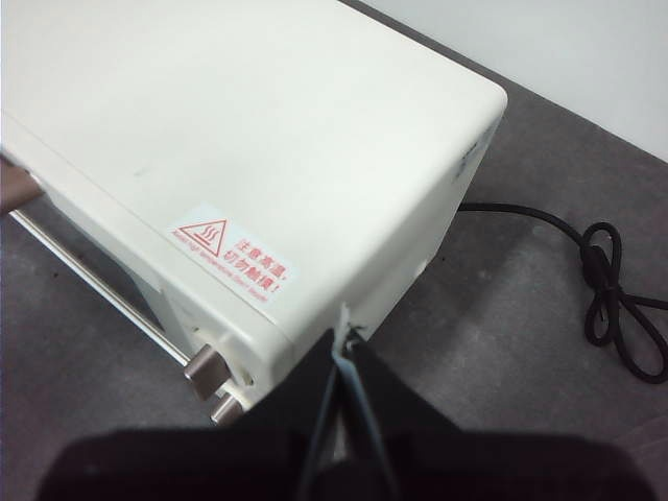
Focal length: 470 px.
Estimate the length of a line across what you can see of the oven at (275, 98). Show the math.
Actual span ≈ 19.8 cm
Endpoints: (94, 242), (375, 20)
Apparent span = √((375 − 94)² + (242 − 20)²) = 358 px
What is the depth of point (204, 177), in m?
0.210
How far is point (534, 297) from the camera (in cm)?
43.3
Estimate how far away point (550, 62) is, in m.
0.558
